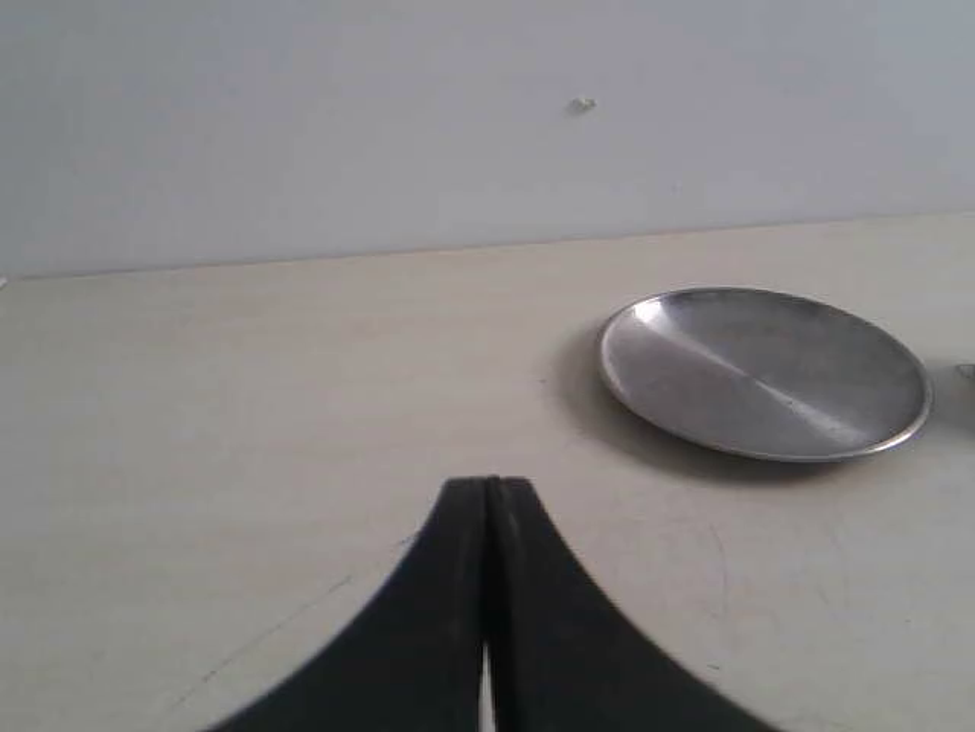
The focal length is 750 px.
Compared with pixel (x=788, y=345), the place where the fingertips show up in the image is lower.
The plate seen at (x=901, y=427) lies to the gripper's right.
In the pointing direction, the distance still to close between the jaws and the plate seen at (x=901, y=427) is 28 centimeters.
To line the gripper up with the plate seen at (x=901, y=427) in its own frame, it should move 23 centimeters to the right and 13 centimeters down.
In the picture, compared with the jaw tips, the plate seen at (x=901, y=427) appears higher.
